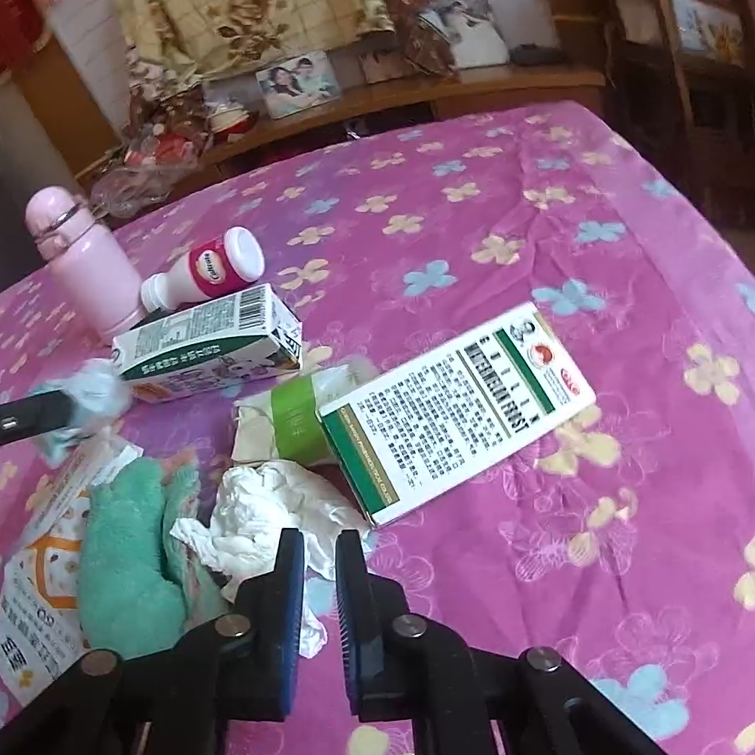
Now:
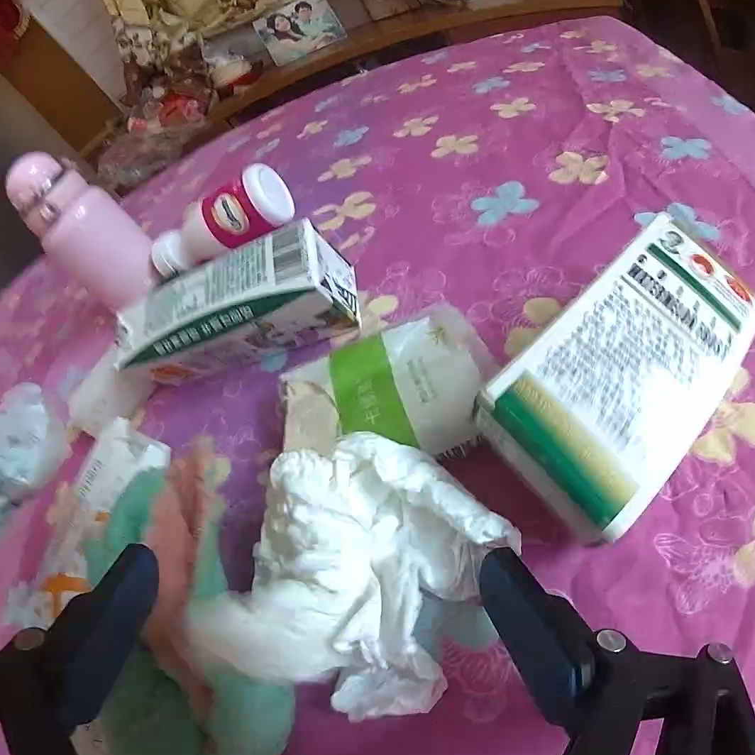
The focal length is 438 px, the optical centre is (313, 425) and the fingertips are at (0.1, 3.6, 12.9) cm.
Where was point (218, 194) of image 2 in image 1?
[202, 250]
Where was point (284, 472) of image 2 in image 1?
[233, 476]
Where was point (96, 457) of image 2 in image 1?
[81, 451]
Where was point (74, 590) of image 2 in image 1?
[58, 547]
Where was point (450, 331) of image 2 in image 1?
[361, 375]
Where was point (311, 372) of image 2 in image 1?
[258, 401]
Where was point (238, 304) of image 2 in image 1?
[209, 341]
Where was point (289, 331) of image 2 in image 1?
[246, 367]
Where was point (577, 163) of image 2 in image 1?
[498, 246]
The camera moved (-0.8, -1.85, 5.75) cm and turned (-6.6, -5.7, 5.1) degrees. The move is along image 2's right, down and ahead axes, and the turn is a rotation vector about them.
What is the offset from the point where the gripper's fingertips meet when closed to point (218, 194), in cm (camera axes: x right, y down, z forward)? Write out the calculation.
In image 1: (202, 250)
Lens distortion: too large to triangulate
Depth ≈ 25.9 cm
Right of the camera ≈ -6.4 cm
Down from the camera ≈ -15.5 cm
Offset = (right, down, depth) - fingertips = (-6.4, -15.5, 25.9) - (0.1, 3.6, 12.9) = (-6.5, -19.1, 13.0) cm
Between the fingers? no
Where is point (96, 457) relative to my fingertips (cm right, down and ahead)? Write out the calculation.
In image 1: (81, 451)
Lens distortion: too large to triangulate
Depth ≈ 21.9 cm
Right of the camera ≈ -11.9 cm
Down from the camera ≈ 1.7 cm
Offset = (right, down, depth) - fingertips = (-11.9, 1.7, 21.9) - (0.1, 3.6, 12.9) = (-12.0, -1.9, 9.0) cm
Between the fingers? no
